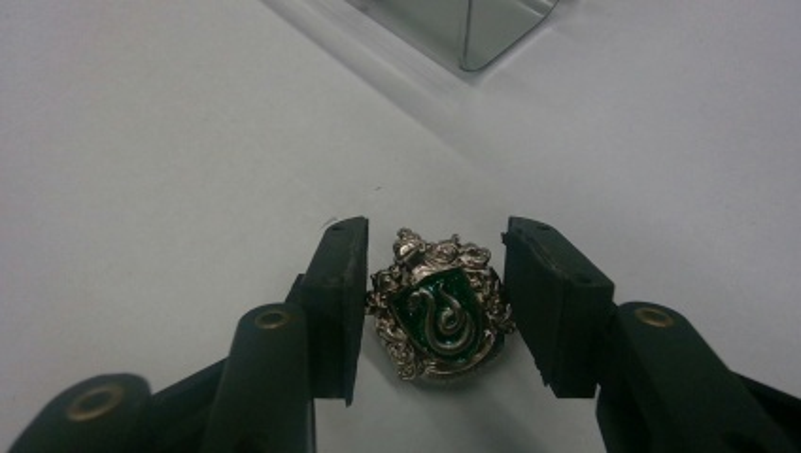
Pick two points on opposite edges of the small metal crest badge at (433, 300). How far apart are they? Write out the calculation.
Physical size: about 2.9 cm
Endpoints: (376, 321), (497, 278)
Size in pixels = sqrt((497 - 376)^2 + (321 - 278)^2) = 128 px
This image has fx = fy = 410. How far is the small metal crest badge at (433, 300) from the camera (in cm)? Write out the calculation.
Depth = focal length * physical size / size in pixels = 410 * 2.9 / 128 = 9.3 cm
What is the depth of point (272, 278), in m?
0.124
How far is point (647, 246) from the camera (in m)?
0.120
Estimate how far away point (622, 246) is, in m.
0.121
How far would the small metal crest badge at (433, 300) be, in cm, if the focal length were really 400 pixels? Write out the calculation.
Depth = focal length * physical size / size in pixels = 400 * 2.9 / 128 = 9.1 cm
